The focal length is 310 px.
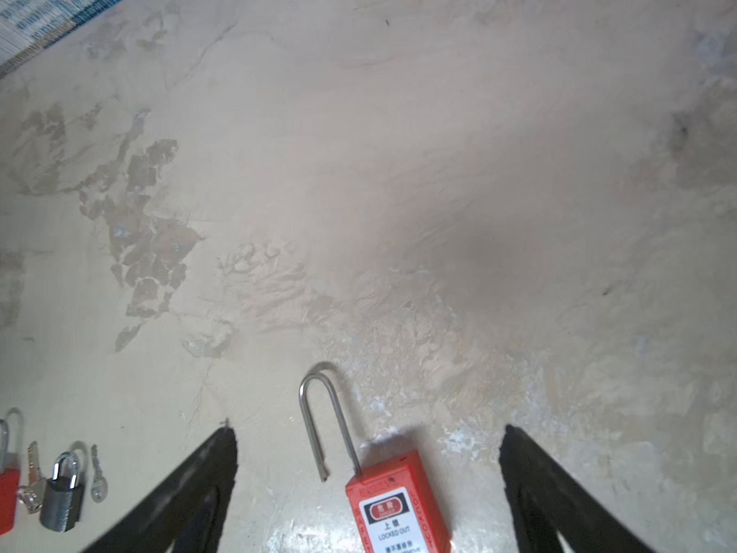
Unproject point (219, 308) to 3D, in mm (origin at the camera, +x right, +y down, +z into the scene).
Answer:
(-110, 22, 230)

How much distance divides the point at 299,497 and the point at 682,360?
0.214 m

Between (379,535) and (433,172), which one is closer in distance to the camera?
(379,535)

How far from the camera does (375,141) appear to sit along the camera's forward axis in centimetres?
20.6

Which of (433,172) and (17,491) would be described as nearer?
(433,172)

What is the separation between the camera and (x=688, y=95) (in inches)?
6.05

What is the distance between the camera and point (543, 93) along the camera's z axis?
17.6 cm

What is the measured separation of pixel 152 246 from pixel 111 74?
0.625ft

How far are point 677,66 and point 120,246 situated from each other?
401mm

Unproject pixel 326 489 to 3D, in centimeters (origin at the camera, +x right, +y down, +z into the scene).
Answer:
(-2.5, 12.0, 18.9)

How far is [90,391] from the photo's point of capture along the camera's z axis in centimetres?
26.4

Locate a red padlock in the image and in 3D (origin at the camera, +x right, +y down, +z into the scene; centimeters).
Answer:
(398, 503), at (1.5, 10.6, 15.7)

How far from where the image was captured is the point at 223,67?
26.1 cm

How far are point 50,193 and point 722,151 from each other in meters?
0.526

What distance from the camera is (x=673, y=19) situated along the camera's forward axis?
16.0cm

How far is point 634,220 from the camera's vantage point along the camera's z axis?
0.507 feet

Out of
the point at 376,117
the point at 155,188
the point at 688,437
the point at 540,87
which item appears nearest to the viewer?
the point at 688,437

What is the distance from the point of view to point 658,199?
152 millimetres
